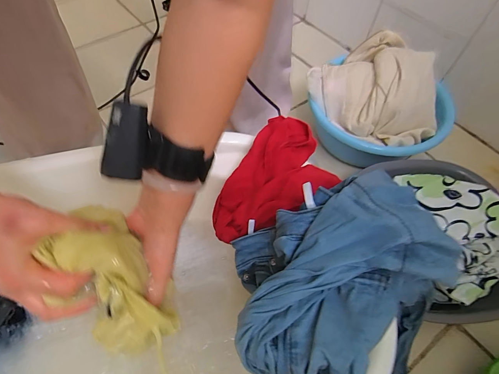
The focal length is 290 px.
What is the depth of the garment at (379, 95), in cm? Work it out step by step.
Edge pixels: (307, 86), (435, 86)
Physical size ≈ 27.0 cm
Size in pixels = 435 - 307 = 128 px
Depth = focal length · physical size / size in pixels = 290 · 27.0 / 128 = 61.2 cm
